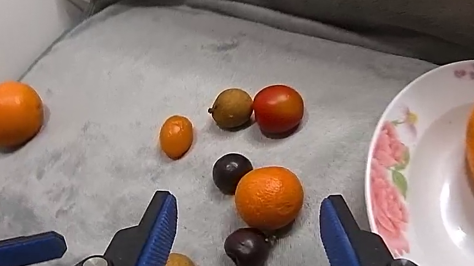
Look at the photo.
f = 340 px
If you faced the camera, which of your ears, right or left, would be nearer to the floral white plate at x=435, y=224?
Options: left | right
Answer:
left
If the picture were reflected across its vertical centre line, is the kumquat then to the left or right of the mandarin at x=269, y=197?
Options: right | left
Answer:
right
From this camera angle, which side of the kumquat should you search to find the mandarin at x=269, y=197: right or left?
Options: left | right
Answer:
right
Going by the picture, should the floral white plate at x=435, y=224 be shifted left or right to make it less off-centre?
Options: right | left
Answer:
left
